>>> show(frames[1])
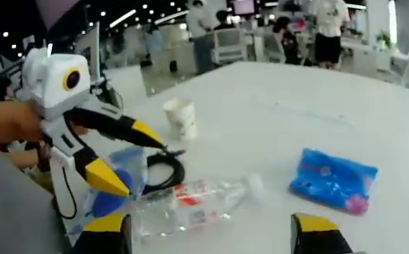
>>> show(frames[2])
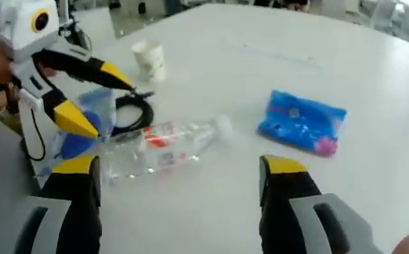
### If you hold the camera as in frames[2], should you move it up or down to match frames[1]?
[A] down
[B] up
B

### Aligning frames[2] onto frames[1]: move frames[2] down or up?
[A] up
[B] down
B

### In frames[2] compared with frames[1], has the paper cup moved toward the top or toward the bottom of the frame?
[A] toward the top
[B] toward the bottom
A

